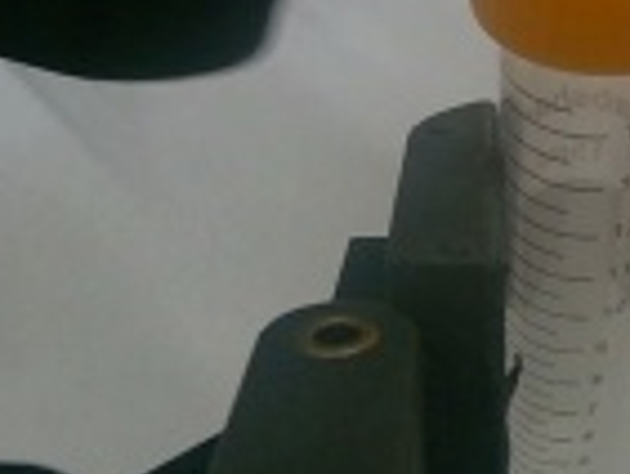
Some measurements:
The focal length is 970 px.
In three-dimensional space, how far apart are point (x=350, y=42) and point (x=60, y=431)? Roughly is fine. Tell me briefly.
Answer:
My estimate is 12 cm.
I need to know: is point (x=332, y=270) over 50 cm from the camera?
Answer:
no
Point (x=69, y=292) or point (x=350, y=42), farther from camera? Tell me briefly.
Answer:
Point (x=350, y=42) is the more distant one.
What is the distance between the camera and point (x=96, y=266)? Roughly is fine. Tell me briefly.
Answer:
Approximately 23 cm.
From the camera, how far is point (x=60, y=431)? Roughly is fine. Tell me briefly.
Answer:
Its depth is about 20 cm.
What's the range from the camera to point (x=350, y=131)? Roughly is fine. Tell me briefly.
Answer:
24 cm.
